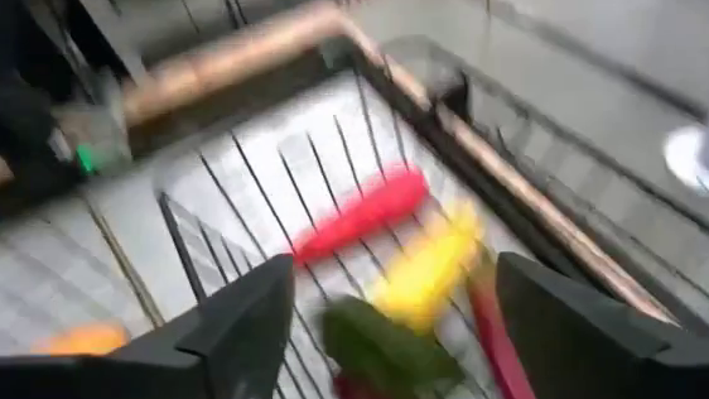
The range from the camera to the spot at 449,255 is 12.0 inches.
The distance of the spot at 449,255 from the spot at 492,46 is about 77.1 inches.
Between the spot at 582,6 and the spot at 39,283, the distance is 97.6 inches.
